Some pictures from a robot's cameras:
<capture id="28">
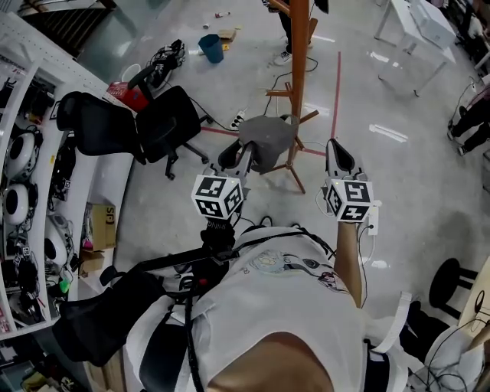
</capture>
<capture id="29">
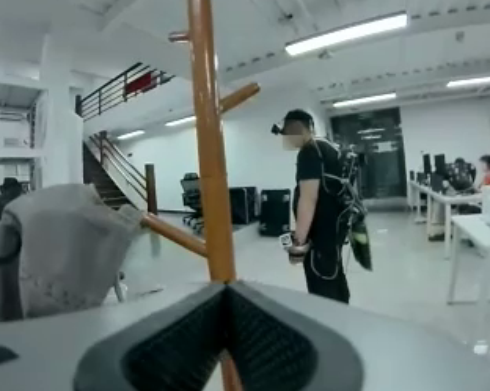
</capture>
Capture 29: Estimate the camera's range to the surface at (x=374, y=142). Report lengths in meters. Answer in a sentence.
The camera's distance to the surface at (x=374, y=142) comes out to 4.49 m.
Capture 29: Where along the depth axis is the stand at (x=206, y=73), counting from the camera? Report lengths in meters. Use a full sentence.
The z-distance from the camera to the stand at (x=206, y=73) is 0.24 m.
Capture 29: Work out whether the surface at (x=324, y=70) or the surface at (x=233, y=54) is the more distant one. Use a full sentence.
Between the surface at (x=324, y=70) and the surface at (x=233, y=54), the more distant from the lens is the surface at (x=324, y=70).
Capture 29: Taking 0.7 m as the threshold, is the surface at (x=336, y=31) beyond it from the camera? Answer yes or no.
Yes
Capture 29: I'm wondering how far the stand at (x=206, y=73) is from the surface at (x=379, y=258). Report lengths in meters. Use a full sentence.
The distance of the surface at (x=379, y=258) from the stand at (x=206, y=73) is about 3.24 m.
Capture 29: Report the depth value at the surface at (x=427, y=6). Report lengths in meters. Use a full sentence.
The distance between the lens and the surface at (x=427, y=6) is 1.72 m.
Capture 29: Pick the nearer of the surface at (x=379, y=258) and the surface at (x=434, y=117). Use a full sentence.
Between the surface at (x=434, y=117) and the surface at (x=379, y=258), the nearer to the camera turns out to be the surface at (x=379, y=258).
